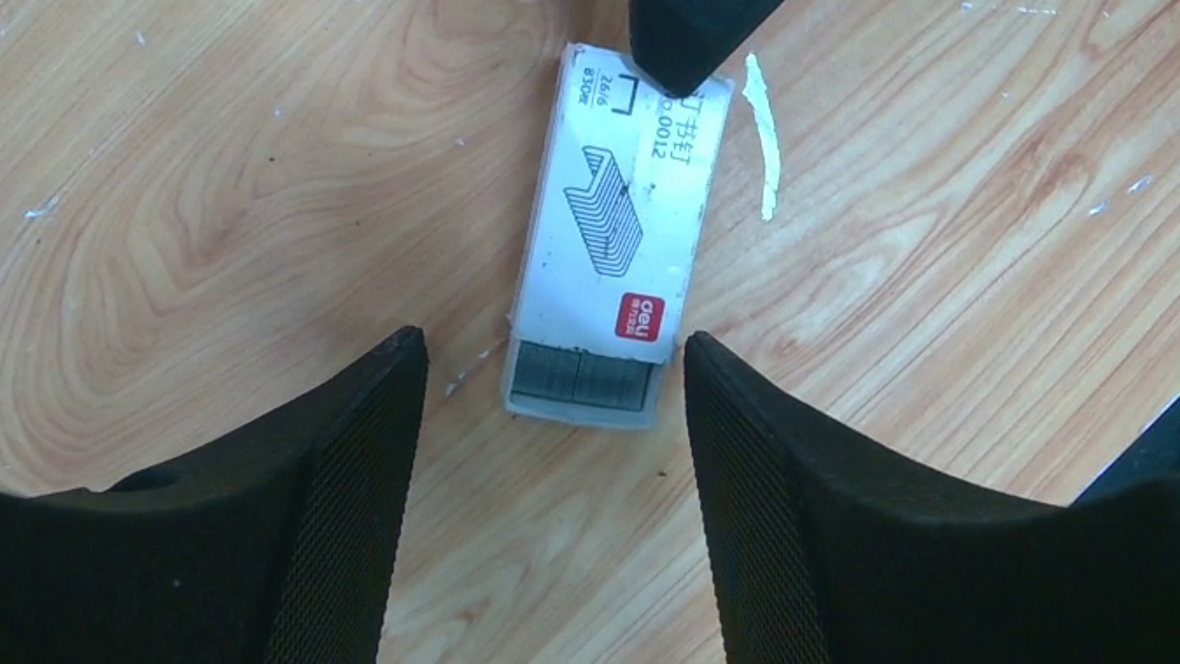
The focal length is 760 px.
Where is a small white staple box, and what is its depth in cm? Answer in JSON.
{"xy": [632, 137], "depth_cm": 13.7}
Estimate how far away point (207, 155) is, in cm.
14.7
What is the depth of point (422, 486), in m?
0.15
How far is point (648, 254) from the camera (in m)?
0.14
